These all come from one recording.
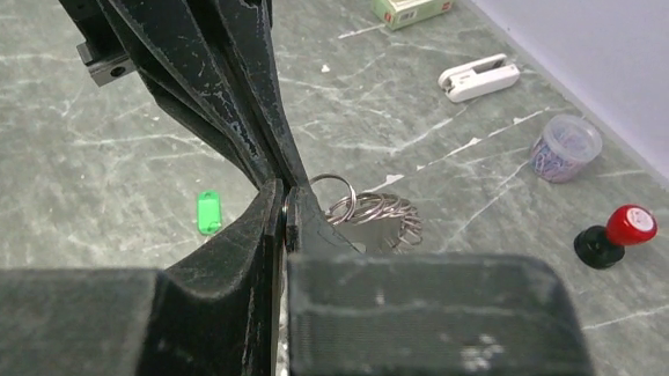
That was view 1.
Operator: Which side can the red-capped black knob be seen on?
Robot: right
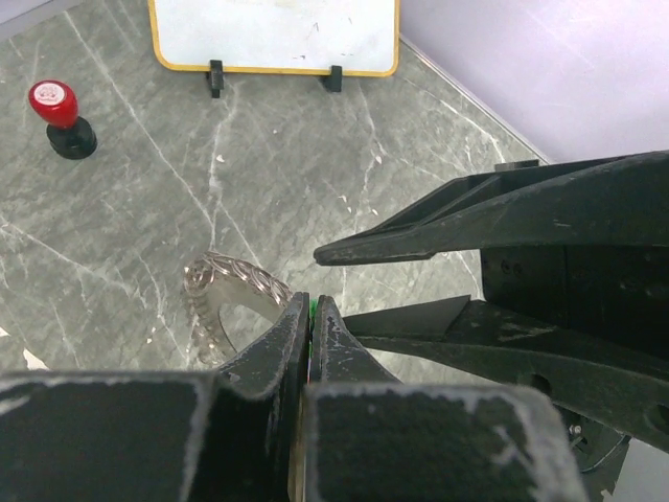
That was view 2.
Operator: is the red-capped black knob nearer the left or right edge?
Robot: left
